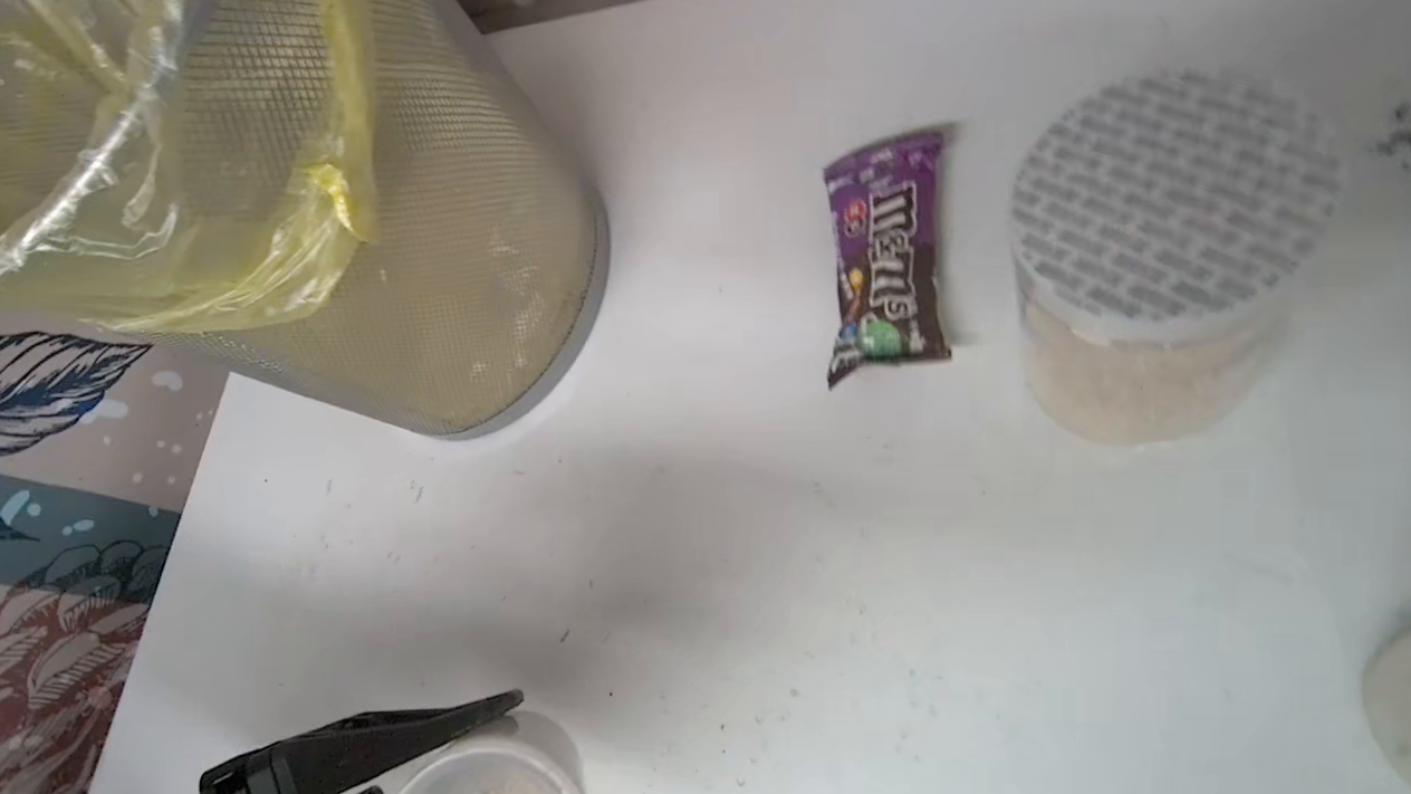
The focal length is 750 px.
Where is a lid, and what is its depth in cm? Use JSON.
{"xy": [1181, 181], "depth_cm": 22.8}
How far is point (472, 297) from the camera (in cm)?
41.9
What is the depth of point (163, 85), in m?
0.24
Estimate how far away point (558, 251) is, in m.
0.45
